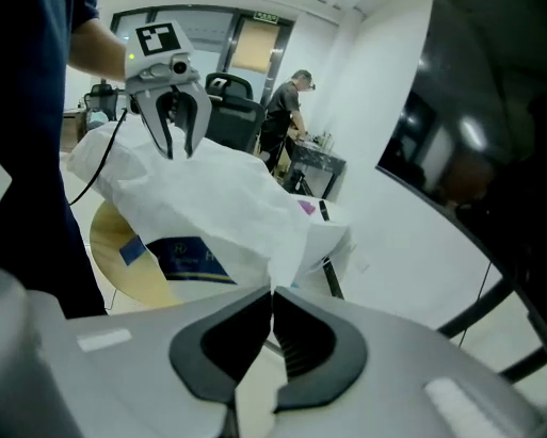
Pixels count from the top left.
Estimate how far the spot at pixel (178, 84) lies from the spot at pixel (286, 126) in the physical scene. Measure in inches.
64.3 inches

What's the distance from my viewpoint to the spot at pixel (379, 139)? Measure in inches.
38.6 inches

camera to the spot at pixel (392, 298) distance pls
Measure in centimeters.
70.5 centimeters

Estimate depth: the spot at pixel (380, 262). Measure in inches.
33.5 inches

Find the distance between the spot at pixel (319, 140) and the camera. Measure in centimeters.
183.0 centimeters

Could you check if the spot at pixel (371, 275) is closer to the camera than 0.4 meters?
no

